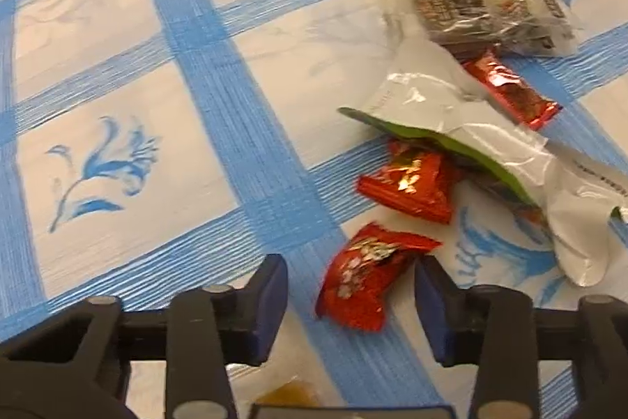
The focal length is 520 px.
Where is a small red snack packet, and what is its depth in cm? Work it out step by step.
Position in the image: (376, 256)
Opposite edges: (337, 322), (400, 231)
Apparent span = sqrt((400 - 337)**2 + (322 - 231)**2) = 111 px
Physical span ~ 3.7 cm
Distance = focal length * physical span / apparent span = 520 * 3.7 / 111 = 17.3 cm
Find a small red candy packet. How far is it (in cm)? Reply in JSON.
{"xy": [415, 184], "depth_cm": 17.4}
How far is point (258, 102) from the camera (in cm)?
22.2
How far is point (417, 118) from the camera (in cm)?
17.8
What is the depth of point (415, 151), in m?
0.181
